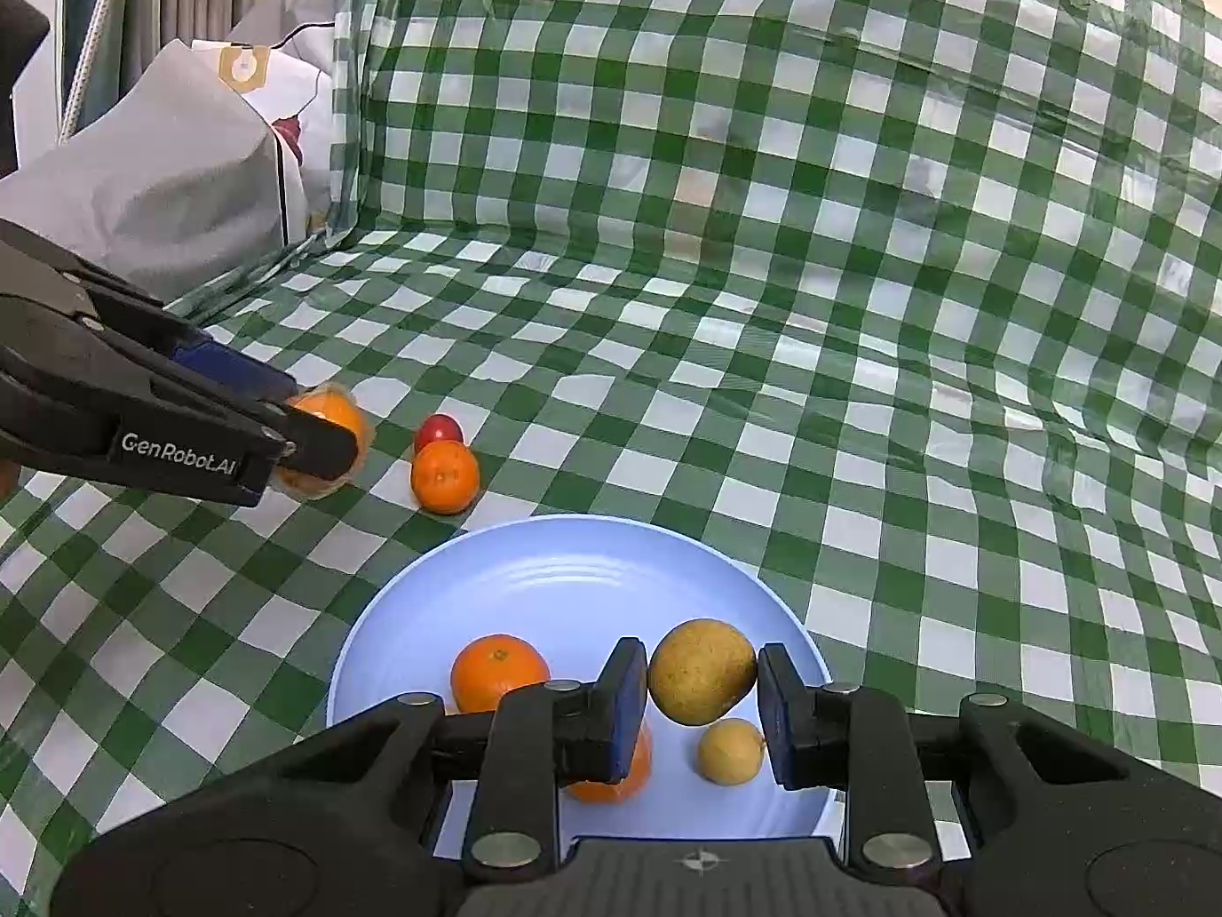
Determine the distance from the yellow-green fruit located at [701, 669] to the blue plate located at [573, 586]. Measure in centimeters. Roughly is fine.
18
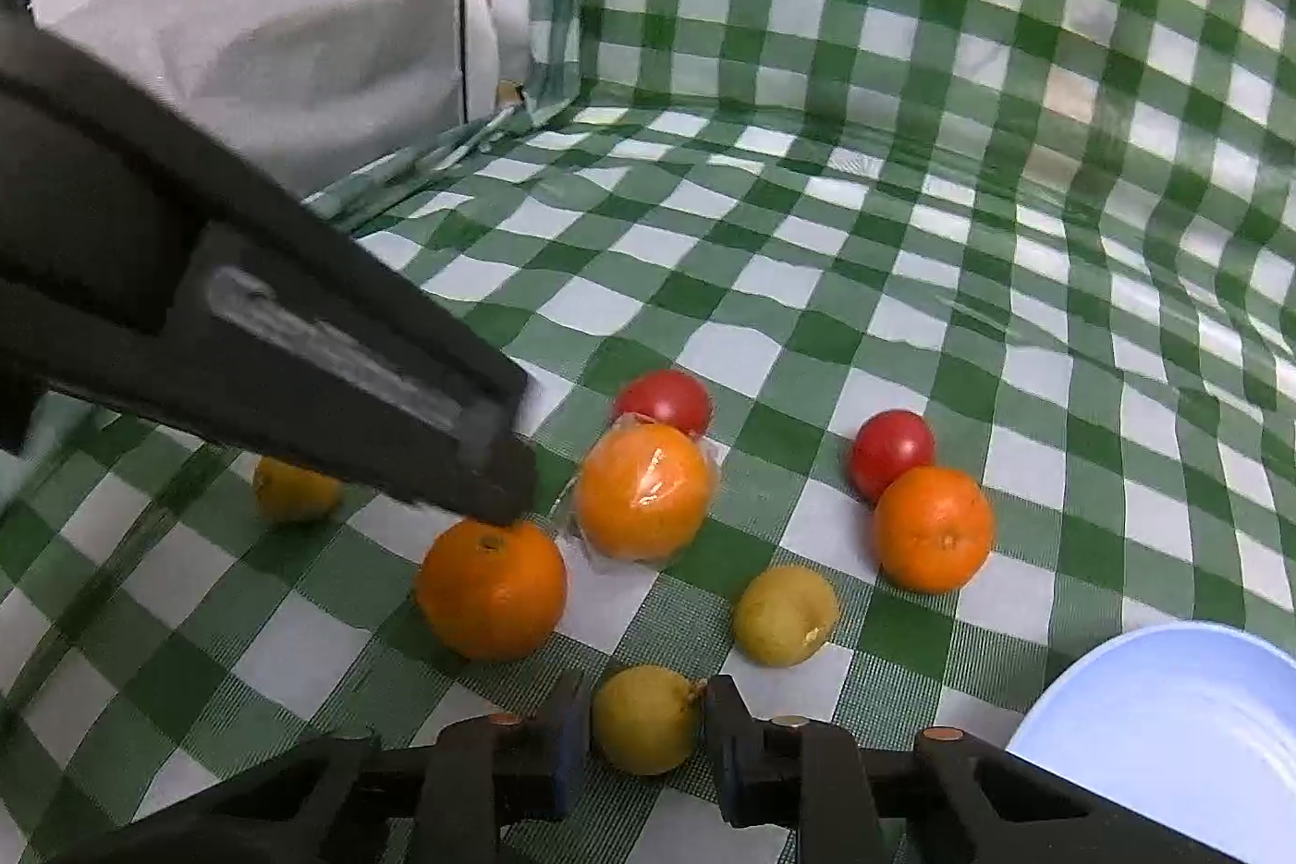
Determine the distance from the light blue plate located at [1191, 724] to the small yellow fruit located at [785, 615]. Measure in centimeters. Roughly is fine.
14
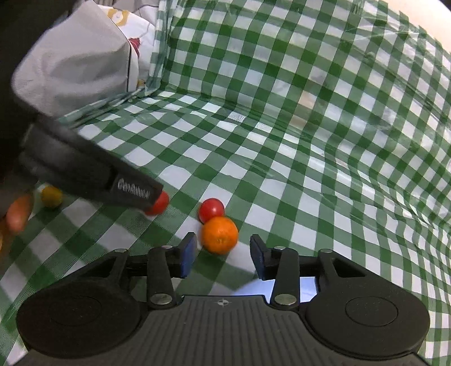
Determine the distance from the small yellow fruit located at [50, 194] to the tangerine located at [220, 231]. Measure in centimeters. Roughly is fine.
19
